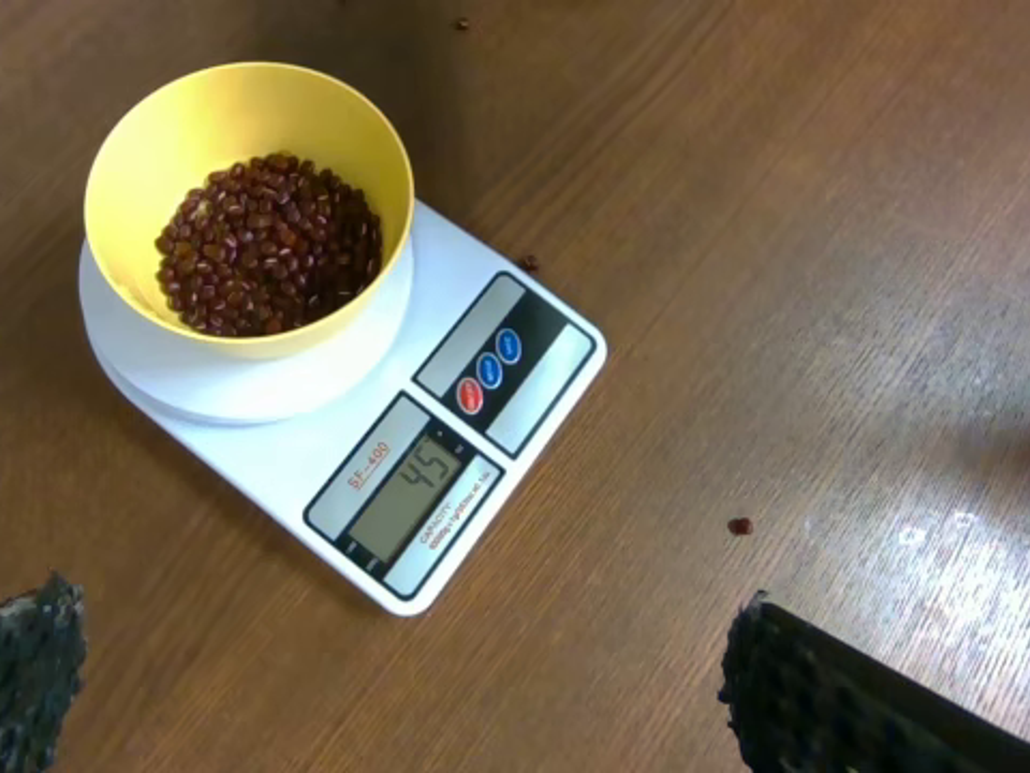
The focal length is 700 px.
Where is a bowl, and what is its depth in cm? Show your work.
Position in the image: (239, 110)
Opposite edges: (163, 328), (335, 79)
Size in pixels = √((335 − 163)² + (328 − 79)²) = 303 px
True size ≈ 11.9 cm
Depth = focal length × true size ÷ size in pixels = 700 × 11.9 ÷ 303 = 27.5 cm
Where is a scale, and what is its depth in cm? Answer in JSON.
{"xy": [378, 432], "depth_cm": 29.1}
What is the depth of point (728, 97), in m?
0.38
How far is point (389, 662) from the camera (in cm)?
28.3
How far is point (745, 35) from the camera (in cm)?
39.4
